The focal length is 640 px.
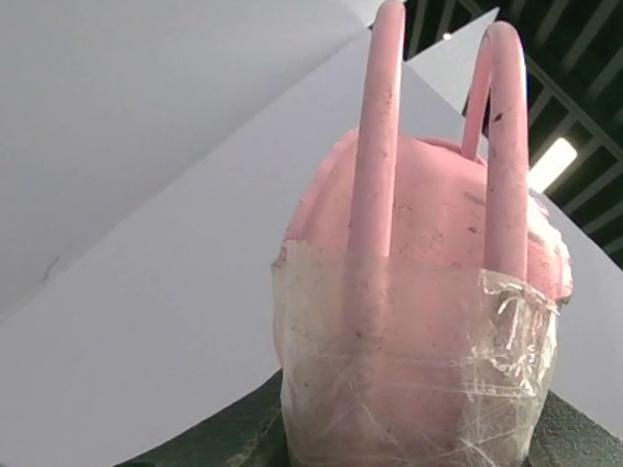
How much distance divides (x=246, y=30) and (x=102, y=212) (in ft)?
0.937

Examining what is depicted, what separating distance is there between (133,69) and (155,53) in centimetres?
2.6

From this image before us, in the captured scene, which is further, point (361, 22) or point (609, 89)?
point (609, 89)

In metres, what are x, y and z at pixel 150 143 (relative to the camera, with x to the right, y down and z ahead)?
(-0.178, -0.102, 0.790)

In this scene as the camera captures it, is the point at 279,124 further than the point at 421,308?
Yes

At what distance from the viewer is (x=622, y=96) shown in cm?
228.3

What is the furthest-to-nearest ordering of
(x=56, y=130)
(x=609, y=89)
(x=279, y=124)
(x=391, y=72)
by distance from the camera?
(x=609, y=89), (x=279, y=124), (x=56, y=130), (x=391, y=72)

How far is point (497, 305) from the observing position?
79 millimetres

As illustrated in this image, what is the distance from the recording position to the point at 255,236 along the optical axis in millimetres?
860

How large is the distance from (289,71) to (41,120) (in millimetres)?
330

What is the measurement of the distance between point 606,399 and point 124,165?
0.649 metres

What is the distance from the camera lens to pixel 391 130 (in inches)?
3.65

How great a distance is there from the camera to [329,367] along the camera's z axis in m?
0.080

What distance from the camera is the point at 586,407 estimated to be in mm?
749

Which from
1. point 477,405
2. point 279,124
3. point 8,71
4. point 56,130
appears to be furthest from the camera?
point 279,124

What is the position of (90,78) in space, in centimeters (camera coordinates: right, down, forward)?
(-19.6, -14.0, 64.1)

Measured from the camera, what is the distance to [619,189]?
100.86 inches

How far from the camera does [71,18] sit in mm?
570

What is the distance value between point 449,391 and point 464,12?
2.835 m

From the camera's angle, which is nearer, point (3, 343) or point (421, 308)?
point (421, 308)

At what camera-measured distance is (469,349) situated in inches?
3.02

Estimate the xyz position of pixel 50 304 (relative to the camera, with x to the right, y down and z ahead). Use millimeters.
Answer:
(-316, 90, 867)

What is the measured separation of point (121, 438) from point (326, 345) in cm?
80.8
